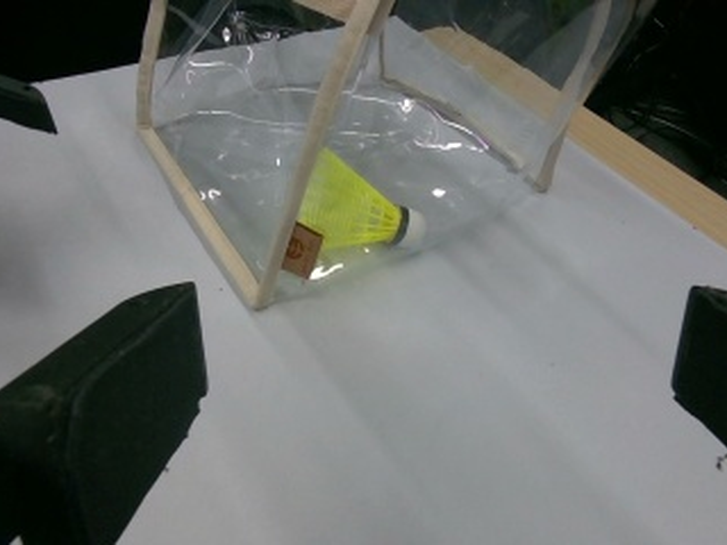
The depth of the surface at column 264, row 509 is 22.4 cm.
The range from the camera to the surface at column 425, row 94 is 46.0 cm.
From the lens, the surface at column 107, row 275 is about 30.2 cm away.
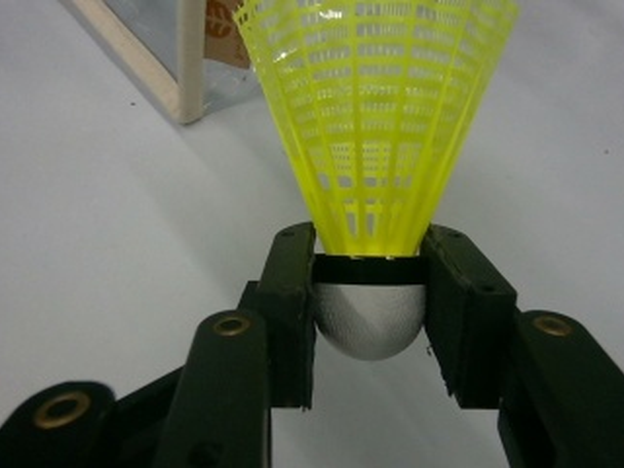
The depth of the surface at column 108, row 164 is 17.4 cm.
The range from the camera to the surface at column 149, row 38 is 19.7 cm.
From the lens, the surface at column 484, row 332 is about 7.2 cm away.
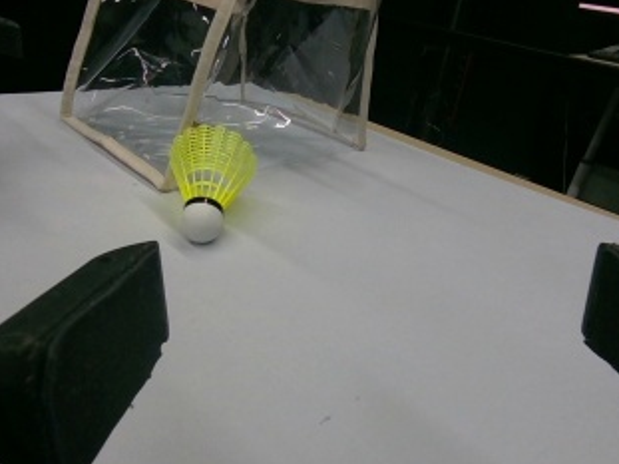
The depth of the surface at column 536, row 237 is 35.8 cm.
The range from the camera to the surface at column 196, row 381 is 19.7 cm.
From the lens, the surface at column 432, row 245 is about 32.7 cm away.
